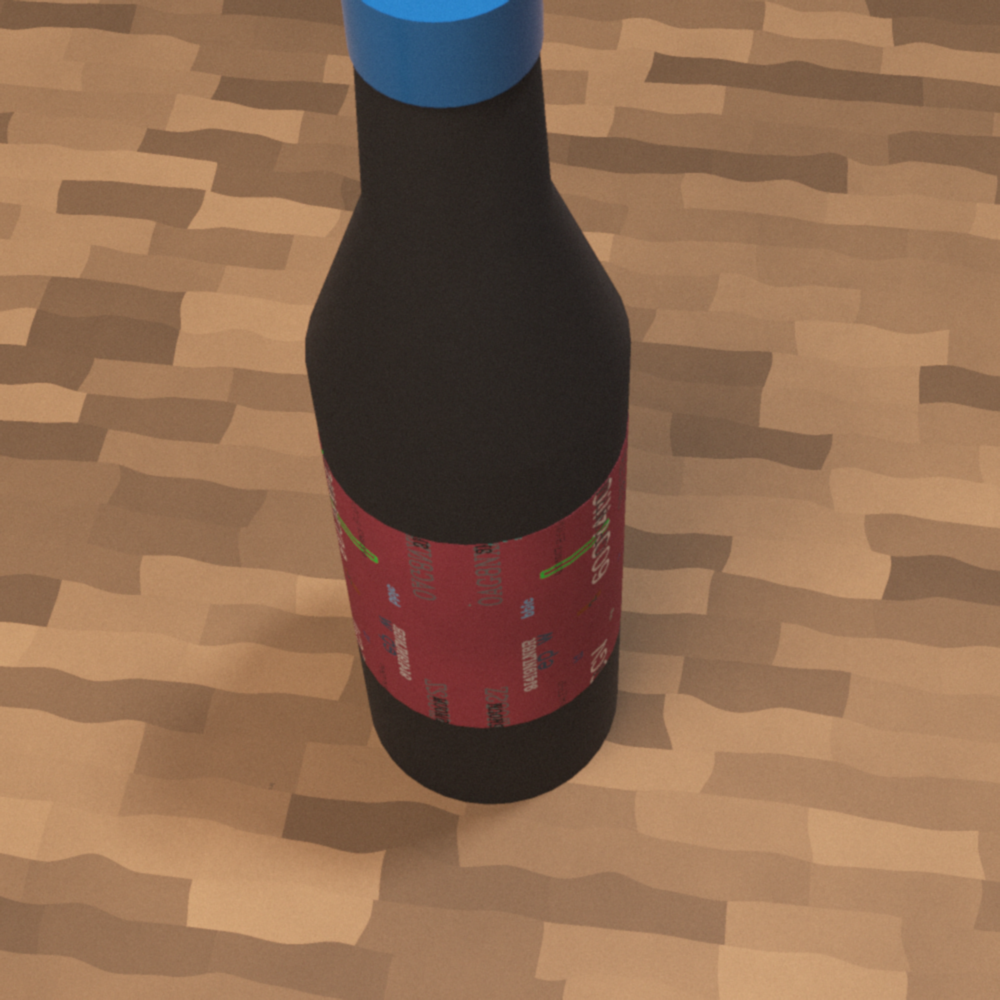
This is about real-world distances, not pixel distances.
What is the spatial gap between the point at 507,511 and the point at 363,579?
51mm

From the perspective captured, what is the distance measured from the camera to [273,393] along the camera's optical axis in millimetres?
536

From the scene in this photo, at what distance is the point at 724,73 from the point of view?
595 mm

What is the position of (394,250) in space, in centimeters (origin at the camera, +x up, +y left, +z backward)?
(4.1, 1.7, -33.0)

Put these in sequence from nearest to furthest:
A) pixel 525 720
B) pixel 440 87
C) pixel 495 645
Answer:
1. pixel 440 87
2. pixel 495 645
3. pixel 525 720

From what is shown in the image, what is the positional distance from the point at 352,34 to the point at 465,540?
10.8 centimetres

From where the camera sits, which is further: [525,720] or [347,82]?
[347,82]

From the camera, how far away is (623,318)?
0.368 metres

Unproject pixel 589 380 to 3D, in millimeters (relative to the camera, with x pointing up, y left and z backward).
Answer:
(21, -16, -354)

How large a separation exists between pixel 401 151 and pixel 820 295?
0.853 ft

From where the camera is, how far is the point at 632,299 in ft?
1.804

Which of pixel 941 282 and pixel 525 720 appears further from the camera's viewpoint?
pixel 941 282

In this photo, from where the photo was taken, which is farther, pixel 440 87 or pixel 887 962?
pixel 887 962

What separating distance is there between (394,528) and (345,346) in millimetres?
41

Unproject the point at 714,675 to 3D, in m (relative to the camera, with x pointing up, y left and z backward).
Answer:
(-0.042, -0.052, -0.486)

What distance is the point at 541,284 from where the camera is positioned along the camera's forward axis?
33.7 cm

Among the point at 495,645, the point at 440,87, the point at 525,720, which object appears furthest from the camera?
the point at 525,720

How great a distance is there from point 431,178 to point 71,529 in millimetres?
233

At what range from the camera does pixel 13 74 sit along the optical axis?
604 mm

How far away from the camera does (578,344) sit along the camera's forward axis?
13.74 inches

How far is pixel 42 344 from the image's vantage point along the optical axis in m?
0.548

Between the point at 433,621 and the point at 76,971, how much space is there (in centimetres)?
12.6

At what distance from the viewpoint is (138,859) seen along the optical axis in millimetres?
465
